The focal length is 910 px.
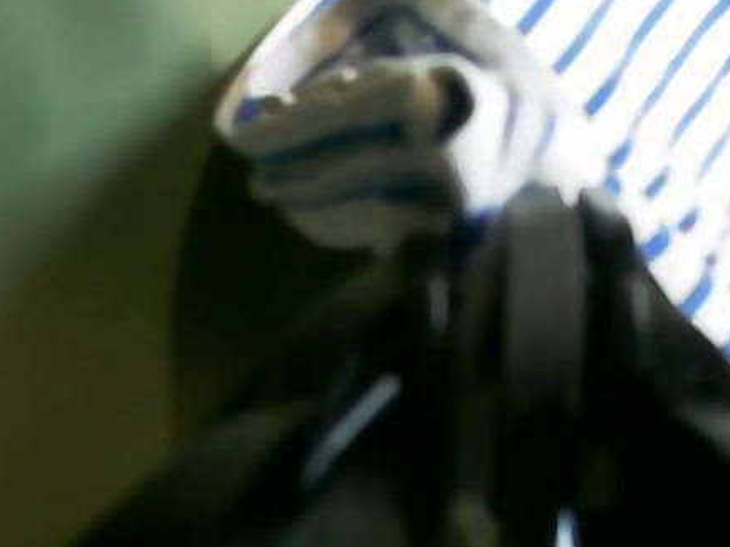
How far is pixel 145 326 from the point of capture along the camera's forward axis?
0.229m

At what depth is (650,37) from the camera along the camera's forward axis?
0.981 feet

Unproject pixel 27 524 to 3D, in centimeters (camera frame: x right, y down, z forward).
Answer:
(-7.4, 5.6, 21.5)

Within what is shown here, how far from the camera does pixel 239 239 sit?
23.9 cm

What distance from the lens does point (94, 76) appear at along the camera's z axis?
227mm

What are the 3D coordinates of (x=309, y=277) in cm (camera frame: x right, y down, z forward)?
(-1.3, 0.1, 24.5)

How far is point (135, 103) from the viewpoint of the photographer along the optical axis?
231 mm

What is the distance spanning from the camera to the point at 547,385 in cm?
9.5

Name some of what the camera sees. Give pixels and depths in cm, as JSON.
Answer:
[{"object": "t-shirt", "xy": [715, 71], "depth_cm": 31.2}]

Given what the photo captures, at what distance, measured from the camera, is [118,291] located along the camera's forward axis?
22.7 cm

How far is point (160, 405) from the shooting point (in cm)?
22.8
